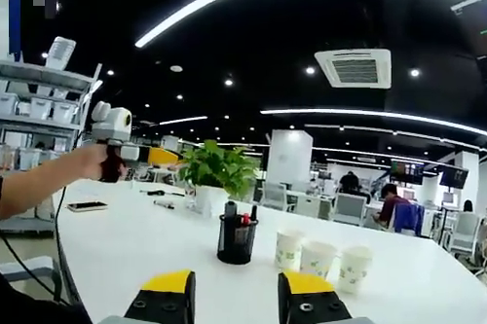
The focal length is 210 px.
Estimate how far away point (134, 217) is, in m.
0.672
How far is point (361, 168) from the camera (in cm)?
475.5
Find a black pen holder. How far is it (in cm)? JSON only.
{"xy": [237, 237], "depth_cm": 42.7}
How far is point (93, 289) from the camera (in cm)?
22.5
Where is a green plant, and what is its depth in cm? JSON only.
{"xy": [212, 166], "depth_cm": 84.6}
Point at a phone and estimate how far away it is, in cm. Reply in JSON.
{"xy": [92, 205], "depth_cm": 64.5}
